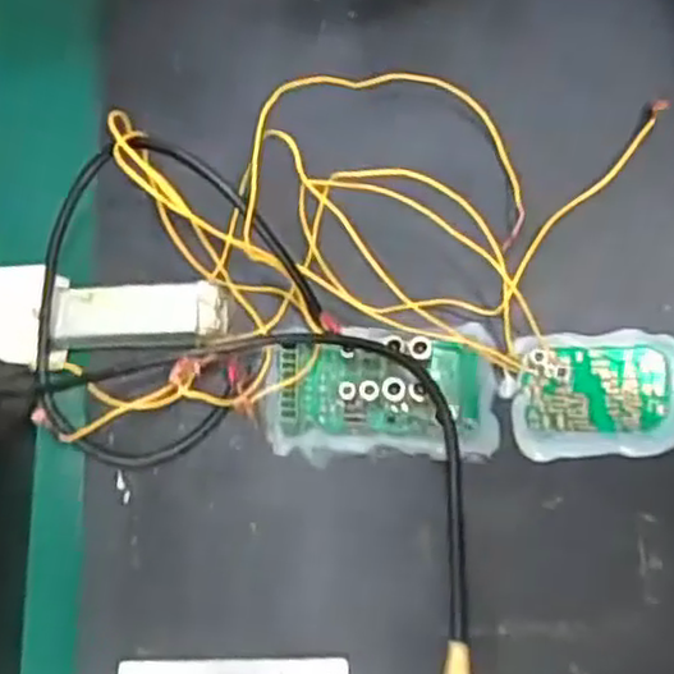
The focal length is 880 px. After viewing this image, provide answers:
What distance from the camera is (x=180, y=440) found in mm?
357

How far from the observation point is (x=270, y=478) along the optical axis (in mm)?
350

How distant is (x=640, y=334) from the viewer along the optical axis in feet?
1.139

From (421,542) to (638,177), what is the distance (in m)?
0.180

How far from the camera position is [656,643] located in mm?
321

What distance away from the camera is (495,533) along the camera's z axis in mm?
338

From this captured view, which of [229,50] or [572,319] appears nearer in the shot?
[572,319]

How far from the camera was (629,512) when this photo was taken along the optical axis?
1.097 feet

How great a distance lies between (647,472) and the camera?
33.6 centimetres

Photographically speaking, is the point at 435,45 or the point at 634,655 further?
the point at 435,45

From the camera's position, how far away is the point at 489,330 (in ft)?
1.161

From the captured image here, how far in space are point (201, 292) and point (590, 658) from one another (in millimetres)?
205

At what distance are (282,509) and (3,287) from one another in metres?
0.142

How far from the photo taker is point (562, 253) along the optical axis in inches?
14.35

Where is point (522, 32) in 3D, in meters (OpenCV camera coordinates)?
(0.081, -0.132, 0.388)

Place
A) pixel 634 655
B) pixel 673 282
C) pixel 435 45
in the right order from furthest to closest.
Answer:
pixel 435 45 > pixel 673 282 > pixel 634 655

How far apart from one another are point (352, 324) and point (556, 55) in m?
0.151

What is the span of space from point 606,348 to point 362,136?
0.135 m

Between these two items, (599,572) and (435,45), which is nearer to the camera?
(599,572)

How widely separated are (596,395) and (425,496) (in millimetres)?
79

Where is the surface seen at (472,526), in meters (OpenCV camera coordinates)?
(0.053, 0.074, 0.338)

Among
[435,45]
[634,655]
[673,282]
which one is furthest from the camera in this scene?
[435,45]

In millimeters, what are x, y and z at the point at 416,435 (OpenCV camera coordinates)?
(32, 39, 346)
